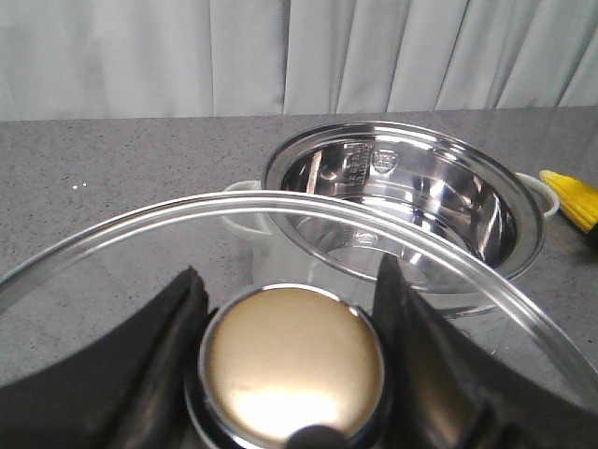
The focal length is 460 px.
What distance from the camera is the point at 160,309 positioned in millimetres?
94

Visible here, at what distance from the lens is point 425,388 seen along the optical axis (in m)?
0.085

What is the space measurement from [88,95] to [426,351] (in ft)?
2.348

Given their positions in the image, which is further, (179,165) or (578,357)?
(179,165)

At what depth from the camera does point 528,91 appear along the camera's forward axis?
0.865 m

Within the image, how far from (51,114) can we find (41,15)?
14.9 cm

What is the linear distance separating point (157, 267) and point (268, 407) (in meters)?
0.416

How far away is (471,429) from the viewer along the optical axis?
2.74 inches

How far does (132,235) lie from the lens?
184 millimetres

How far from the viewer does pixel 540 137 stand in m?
0.790

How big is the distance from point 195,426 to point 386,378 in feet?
0.128

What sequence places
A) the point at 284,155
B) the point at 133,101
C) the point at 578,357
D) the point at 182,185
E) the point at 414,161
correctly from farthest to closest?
the point at 133,101, the point at 182,185, the point at 414,161, the point at 284,155, the point at 578,357

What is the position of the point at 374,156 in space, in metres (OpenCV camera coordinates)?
(0.080, -0.051, 0.495)

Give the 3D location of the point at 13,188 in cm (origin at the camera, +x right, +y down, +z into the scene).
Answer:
(-34.9, -1.9, 56.4)

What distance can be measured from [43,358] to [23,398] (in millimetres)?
378

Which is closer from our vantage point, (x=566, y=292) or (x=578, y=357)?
(x=578, y=357)

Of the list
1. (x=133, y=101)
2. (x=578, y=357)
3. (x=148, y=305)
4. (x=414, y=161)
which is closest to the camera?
(x=148, y=305)

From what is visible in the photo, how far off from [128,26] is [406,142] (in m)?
0.422

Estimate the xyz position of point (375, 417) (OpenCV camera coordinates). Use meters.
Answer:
(0.014, 0.040, 0.087)

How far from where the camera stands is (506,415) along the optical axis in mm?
65

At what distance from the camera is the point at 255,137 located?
2.338 ft

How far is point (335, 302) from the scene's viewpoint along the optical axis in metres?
0.106
